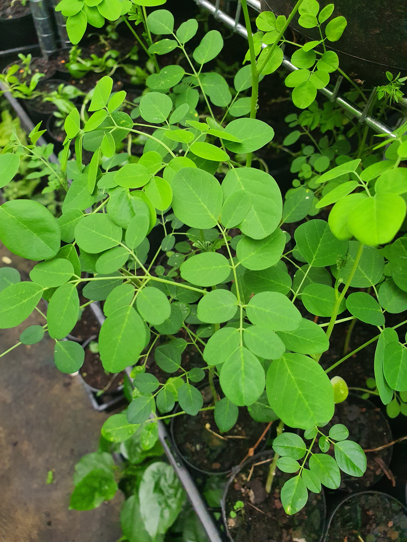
The breadth of the green leaf at pixel column 299, row 392 is about 0.044 metres.
For the black plastic pot at pixel column 212, row 437, the width is 0.116 metres.
Straight-line distance, the green stem at pixel column 274, row 461 to the green leaf at pixel column 299, row 392: 0.199 metres.
